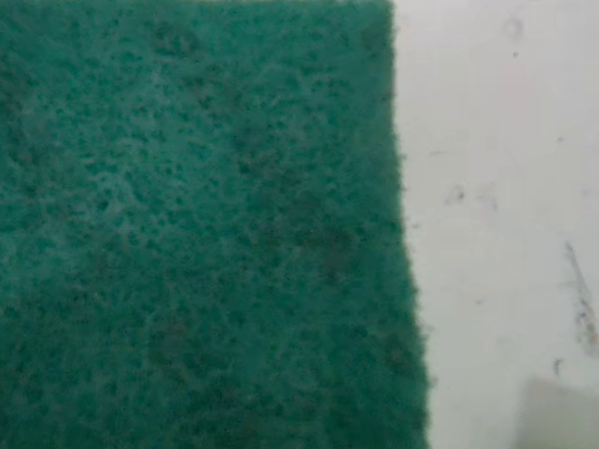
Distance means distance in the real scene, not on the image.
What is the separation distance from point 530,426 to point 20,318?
0.097 meters

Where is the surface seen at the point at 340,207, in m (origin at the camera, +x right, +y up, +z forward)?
(0.005, 0.002, 0.091)

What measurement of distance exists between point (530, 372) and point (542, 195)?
3.3 cm

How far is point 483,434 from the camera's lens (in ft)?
0.405

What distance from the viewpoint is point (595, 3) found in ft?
0.473

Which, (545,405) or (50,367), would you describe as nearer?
(50,367)

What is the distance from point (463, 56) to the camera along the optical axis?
135 mm

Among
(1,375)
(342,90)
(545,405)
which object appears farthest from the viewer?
(545,405)

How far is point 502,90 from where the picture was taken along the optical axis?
0.136 meters

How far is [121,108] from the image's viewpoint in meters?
0.087

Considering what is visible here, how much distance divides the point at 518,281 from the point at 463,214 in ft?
0.053

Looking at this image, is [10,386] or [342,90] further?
[342,90]

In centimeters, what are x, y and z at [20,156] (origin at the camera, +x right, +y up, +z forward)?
(-4.0, 0.9, 8.1)

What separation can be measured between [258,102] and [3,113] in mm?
37

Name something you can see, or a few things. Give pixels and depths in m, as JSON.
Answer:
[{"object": "dark green sponge", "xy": [176, 328], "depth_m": 0.081}]

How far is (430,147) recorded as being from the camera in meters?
0.130

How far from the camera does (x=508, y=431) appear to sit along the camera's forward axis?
125mm

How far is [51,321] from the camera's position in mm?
77
